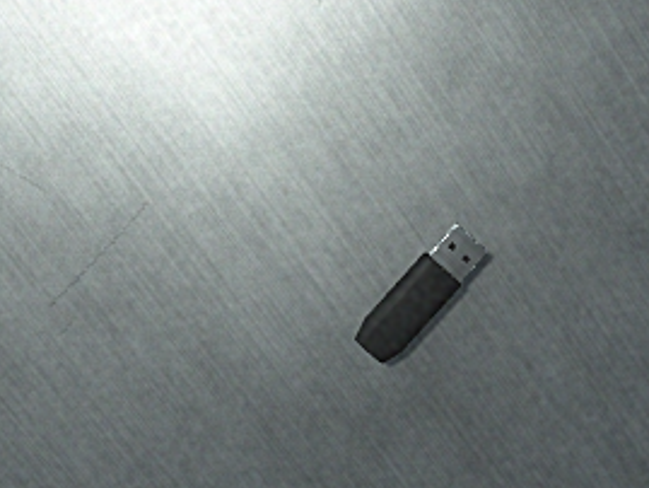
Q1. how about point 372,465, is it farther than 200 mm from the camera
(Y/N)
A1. Y

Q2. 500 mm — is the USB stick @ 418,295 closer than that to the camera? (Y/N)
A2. Y

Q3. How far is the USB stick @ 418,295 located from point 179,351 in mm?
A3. 71 mm

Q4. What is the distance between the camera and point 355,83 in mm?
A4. 271 mm

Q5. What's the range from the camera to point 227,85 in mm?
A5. 274 mm

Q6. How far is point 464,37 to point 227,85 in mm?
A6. 67 mm

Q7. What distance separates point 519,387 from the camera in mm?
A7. 278 mm

